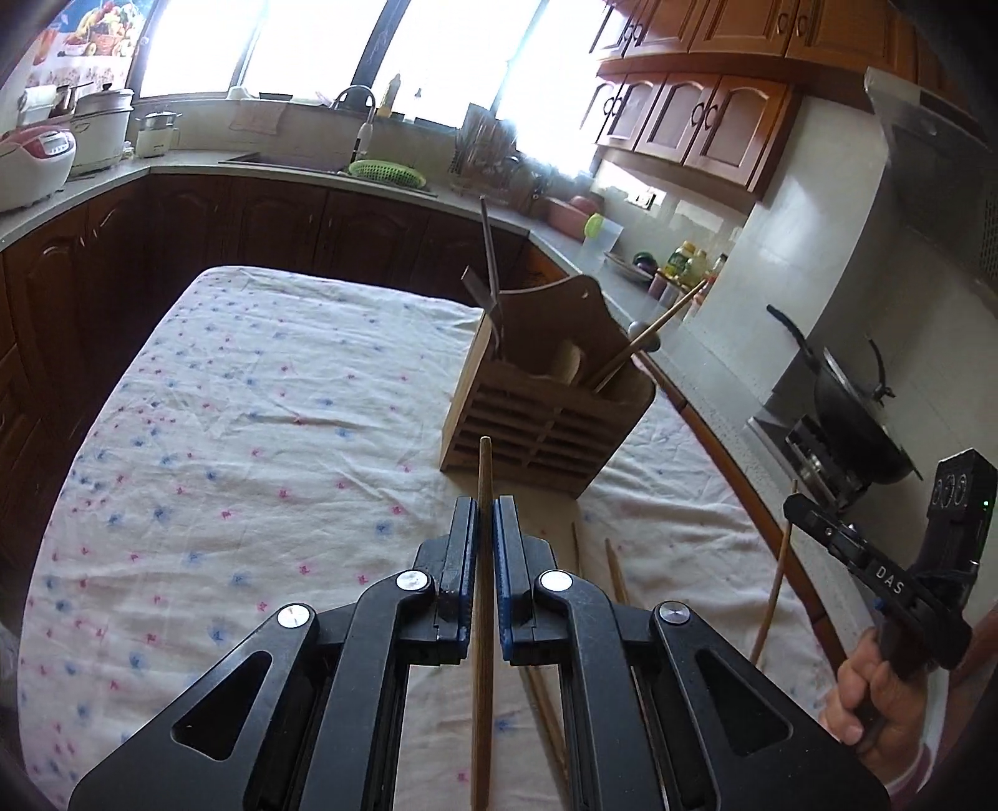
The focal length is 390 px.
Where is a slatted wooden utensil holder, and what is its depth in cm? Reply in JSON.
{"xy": [552, 432], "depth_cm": 30.8}
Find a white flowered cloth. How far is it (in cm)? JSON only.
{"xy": [257, 466], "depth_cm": 25.7}
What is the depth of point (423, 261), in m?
1.270
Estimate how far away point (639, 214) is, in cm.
149.6
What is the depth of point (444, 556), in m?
0.087
